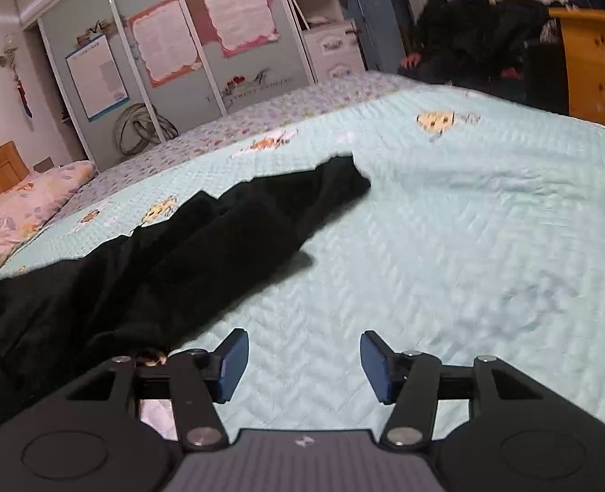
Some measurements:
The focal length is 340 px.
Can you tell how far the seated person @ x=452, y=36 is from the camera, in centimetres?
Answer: 156.7
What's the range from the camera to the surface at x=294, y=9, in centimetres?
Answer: 217.6
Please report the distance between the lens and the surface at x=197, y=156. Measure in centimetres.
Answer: 104.2
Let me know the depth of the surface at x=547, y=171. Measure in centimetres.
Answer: 33.2
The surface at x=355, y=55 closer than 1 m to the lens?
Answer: No
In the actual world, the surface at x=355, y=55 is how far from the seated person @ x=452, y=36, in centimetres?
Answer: 97.1
